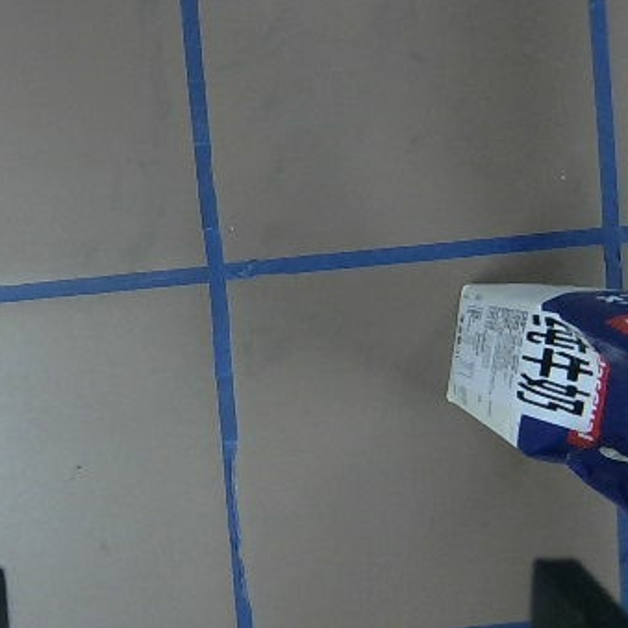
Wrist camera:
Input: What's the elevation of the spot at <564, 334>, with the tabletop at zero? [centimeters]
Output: 12.7 cm
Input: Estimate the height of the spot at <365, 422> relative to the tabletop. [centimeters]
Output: 0.0 cm
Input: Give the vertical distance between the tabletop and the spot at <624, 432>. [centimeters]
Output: 16.8 cm
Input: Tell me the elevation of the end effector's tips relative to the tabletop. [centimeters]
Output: 35.5 cm
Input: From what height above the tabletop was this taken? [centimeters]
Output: 50.9 cm
